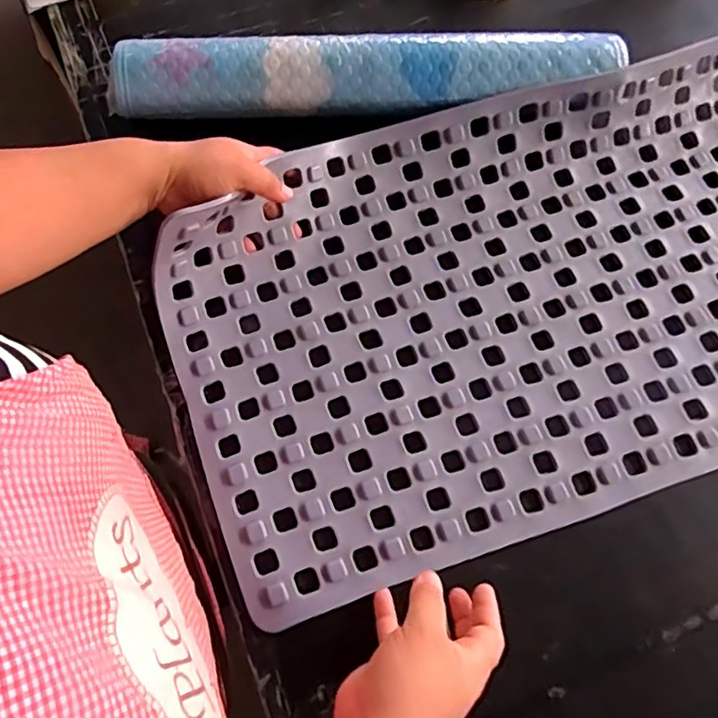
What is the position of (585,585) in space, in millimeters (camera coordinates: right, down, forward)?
(172, 169, 535)

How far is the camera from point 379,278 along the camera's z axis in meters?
0.566

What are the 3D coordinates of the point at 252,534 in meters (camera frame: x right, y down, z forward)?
(-0.090, 0.136, 0.500)

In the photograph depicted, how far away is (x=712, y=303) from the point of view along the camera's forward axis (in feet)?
2.005

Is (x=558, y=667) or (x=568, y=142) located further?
(x=568, y=142)

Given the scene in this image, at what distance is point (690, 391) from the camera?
588mm

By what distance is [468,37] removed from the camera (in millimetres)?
568

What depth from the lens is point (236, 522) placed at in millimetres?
503

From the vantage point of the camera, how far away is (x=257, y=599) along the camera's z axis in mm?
494

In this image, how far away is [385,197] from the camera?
580 mm

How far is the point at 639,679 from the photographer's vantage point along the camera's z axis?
53.3 centimetres

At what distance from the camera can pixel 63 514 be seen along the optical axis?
0.269m

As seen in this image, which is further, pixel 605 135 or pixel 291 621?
pixel 605 135

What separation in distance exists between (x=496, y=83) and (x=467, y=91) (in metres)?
0.028

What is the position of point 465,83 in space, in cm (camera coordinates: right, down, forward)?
(10.2, -27.2, 56.5)

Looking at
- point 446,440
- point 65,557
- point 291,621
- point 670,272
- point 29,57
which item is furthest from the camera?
point 29,57

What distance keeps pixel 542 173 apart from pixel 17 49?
1.492 metres

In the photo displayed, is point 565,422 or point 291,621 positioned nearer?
point 291,621

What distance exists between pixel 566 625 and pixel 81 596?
0.400 m

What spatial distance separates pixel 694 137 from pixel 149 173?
0.560 meters

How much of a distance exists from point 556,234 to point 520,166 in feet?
0.253

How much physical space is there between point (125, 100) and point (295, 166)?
182 mm

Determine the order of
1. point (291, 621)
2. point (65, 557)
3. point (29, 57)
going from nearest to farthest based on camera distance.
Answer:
point (65, 557)
point (291, 621)
point (29, 57)
